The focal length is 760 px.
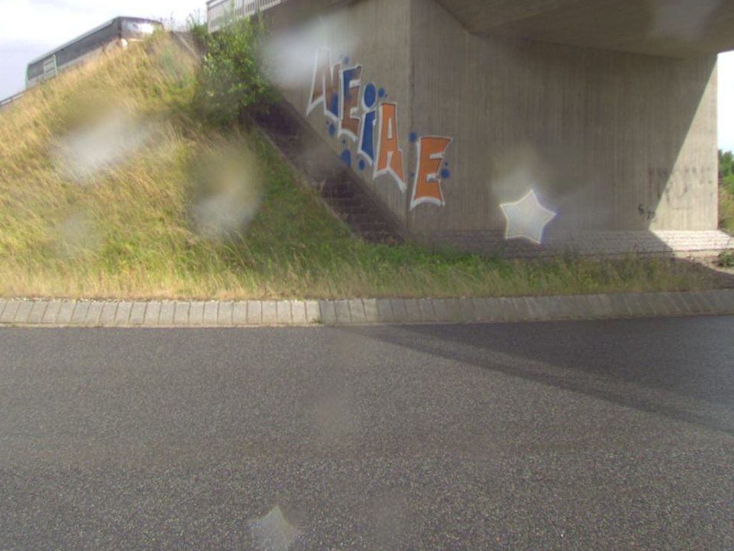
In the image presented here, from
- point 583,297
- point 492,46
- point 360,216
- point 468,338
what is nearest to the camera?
point 468,338

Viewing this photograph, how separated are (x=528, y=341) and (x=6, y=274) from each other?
8418mm

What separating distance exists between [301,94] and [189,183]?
193 inches

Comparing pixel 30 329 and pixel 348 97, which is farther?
pixel 348 97

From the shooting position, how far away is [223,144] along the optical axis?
16.4m

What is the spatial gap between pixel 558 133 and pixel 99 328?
12887 mm

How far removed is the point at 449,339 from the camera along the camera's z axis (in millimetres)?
8722

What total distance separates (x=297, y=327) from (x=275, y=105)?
8.93 meters

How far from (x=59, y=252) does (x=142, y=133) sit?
4484mm

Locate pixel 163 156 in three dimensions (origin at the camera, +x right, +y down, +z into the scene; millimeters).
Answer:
(-4375, -2479, 15846)

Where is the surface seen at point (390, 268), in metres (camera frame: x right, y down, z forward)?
(0.39, -0.13, 13.59)

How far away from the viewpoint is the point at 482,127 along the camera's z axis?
55.6 feet

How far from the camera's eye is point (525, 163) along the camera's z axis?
1788cm

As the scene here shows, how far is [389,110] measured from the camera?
53.1 ft

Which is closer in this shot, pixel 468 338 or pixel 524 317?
pixel 468 338

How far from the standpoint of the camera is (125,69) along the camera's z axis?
20.4m

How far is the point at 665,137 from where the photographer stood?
68.9 feet

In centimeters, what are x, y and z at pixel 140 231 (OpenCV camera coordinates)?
(-424, -78, 1385)

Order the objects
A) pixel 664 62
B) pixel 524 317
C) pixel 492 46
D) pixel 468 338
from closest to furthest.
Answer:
pixel 468 338 → pixel 524 317 → pixel 492 46 → pixel 664 62

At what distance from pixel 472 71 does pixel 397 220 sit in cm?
367

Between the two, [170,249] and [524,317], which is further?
[170,249]

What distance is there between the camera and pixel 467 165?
16.7m

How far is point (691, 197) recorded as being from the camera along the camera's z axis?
2181cm
